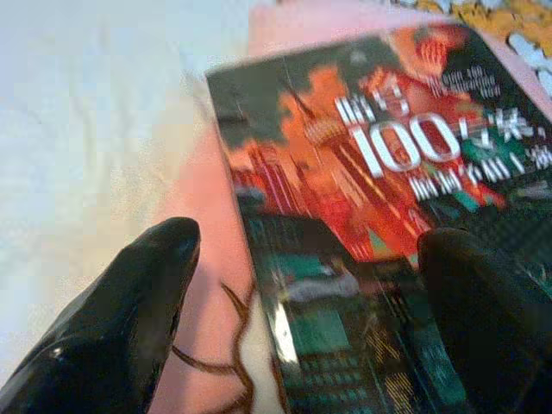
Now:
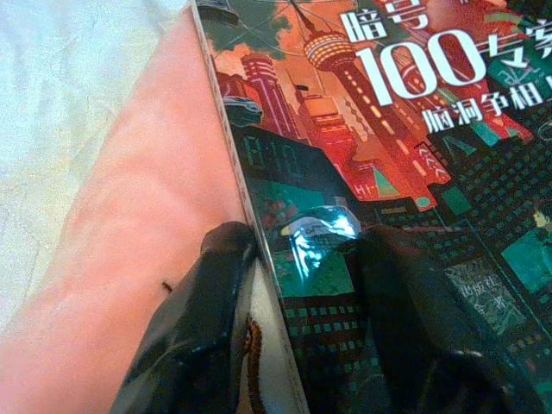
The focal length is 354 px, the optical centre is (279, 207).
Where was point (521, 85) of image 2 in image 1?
[491, 162]
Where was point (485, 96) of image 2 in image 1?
[462, 170]
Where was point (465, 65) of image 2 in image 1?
[442, 145]
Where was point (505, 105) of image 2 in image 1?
[480, 178]
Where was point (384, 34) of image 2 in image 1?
[373, 118]
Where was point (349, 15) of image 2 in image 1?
[343, 101]
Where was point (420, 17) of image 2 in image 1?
[402, 106]
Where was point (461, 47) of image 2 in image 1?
[438, 130]
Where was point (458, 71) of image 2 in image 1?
[437, 149]
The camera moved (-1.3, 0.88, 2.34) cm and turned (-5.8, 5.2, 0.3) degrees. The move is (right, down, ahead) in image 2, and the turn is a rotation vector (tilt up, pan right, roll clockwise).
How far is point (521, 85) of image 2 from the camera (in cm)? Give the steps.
In image 1: (491, 162)
Lens distortion: small
Without the rotation = (491, 162) rotated by (5.8, -5.2, -0.3) degrees = (452, 127)
Parallax in x = 452 − 521 = -69 px
Pixels from centre = 452 − 279 = 173 px
Depth = (focal length × move right − pixels from centre × move ahead) / parallax = (354 × (-1.3) − 173 × 2.34) / (-69) = (-460.2 − 404.82) / (-69) = -865.02 / (-69) = 12.5 cm
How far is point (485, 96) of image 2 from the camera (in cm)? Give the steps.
In image 1: (462, 170)
Lens distortion: small
Without the rotation = (462, 170) rotated by (5.8, -5.2, -0.3) degrees = (425, 135)
Parallax in x = 425 − 485 = -60 px
Pixels from centre = 425 − 279 = 146 px
Depth = (focal length × move right − pixels from centre × move ahead) / parallax = (354 × (-1.3) − 146 × 2.34) / (-60) = (-460.2 − 341.64) / (-60) = -801.84 / (-60) = 13.4 cm
